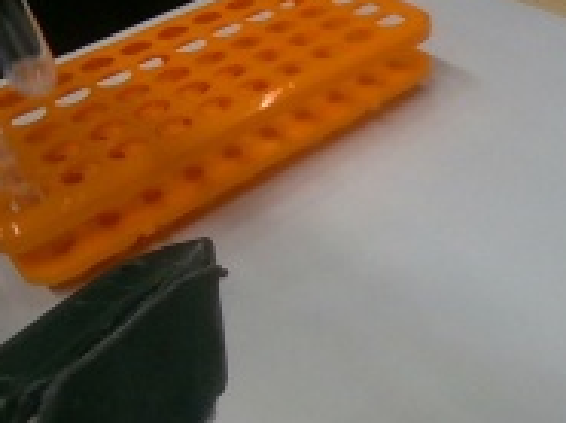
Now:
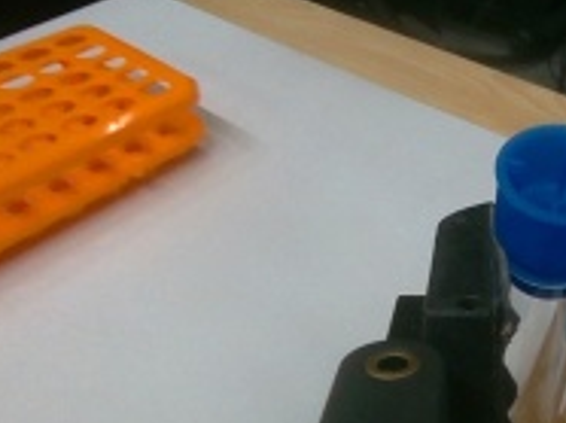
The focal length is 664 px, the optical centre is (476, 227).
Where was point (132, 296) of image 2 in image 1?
[381, 221]
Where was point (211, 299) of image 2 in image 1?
[459, 227]
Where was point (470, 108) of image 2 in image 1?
out of view
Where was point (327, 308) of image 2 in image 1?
out of view
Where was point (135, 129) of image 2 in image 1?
[375, 59]
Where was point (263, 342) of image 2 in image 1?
[519, 270]
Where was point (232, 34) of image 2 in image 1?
out of view
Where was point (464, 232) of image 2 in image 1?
on the gripper
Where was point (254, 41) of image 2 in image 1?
out of view
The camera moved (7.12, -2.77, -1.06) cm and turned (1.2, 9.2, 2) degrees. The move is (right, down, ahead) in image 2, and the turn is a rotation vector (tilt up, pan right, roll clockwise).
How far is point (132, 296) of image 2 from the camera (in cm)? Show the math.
Same point in image 1: (381, 221)
Lens distortion: small
With the camera's turn undone = (381, 221) rotated by (-1.2, -9.2, -2) degrees = (269, 240)
Disparity in x = 269 − 132 = 137 px
Pixels from centre = 269 − 476 = -207 px
Depth = (focal length × move right − pixels from centre × move ahead) ÷ disparity = (664 × 7.12 − (-207) × (-1.06)) ÷ 137 = (4727.68 − 219.42) ÷ 137 = 4508.26 ÷ 137 = 32.9 cm
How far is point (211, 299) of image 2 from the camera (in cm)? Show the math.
Same point in image 1: (459, 227)
Lens distortion: small
With the camera's turn undone = (459, 227) rotated by (-1.2, -9.2, -2) degrees = (351, 244)
Disparity in x = 351 − 211 = 140 px
Pixels from centre = 351 − 476 = -125 px
Depth = (focal length × move right − pixels from centre × move ahead) ÷ disparity = (664 × 7.12 − (-125) × (-1.06)) ÷ 140 = (4727.68 − 132.5) ÷ 140 = 4595.18 ÷ 140 = 32.8 cm
